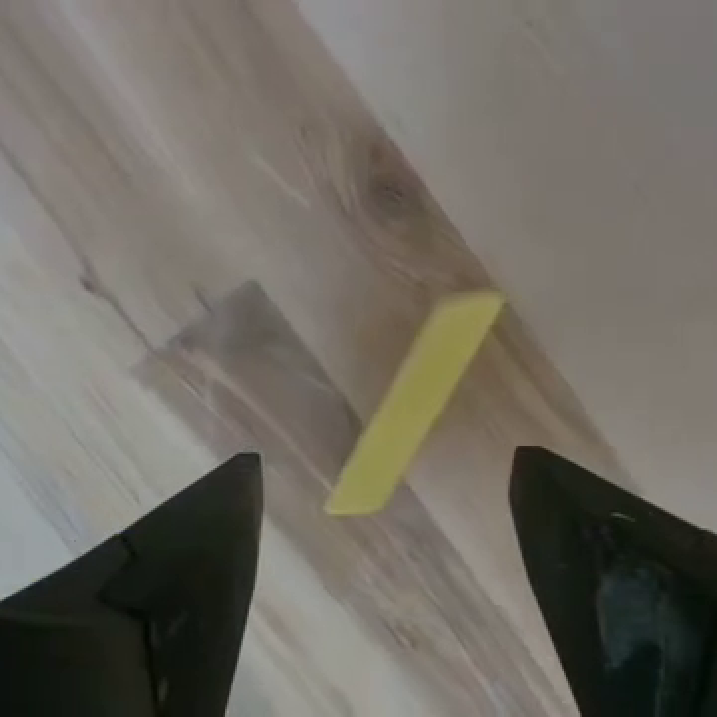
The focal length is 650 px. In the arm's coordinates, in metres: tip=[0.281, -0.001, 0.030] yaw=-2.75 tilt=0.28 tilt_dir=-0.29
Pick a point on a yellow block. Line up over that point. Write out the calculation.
Yellow block: pixel (457, 327)
Where the gripper would land: (418, 419)
Error right in the picture: about 0.008 m
Error up in the picture: about 0.022 m
Picture right, in the arm's axes = (cos(yaw), sin(yaw)) = (cos(-2.75), sin(-2.75)) = (-0.924, -0.382)
Picture up, in the arm's axes = (-sin(yaw), cos(yaw)) = (0.382, -0.924)
Move = error right * picture right + error up * picture up = 0.008 * (-0.924, -0.382) + 0.022 * (0.382, -0.924) = (0.001, -0.023) m
Goal = tip + move = (0.281, -0.001) + (0.001, -0.023) = (0.282, -0.024) m
Distance to move = sqrt(0.001^2 + (-0.023)^2) = 0.023 m
Lined up already (within 0.02 m)? 0.023 >= 0.02, so no
